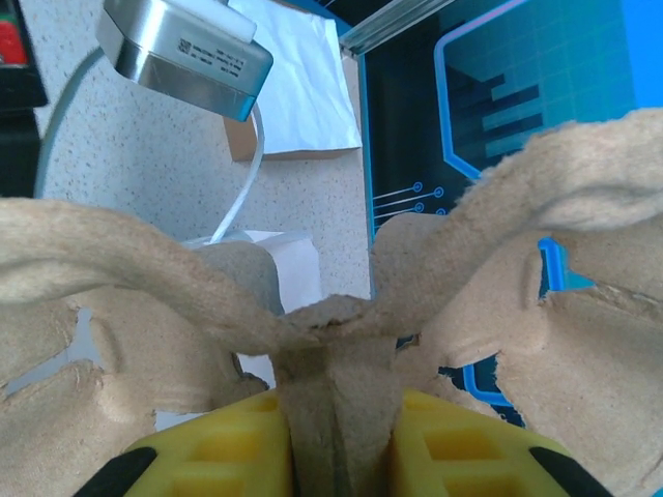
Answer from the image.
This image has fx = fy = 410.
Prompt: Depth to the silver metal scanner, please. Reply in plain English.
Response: It's 0.116 metres away.

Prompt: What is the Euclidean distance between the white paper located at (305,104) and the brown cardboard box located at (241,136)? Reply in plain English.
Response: They're about 0.109 metres apart.

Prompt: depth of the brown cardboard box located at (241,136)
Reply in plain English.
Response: Depth: 0.514 metres.

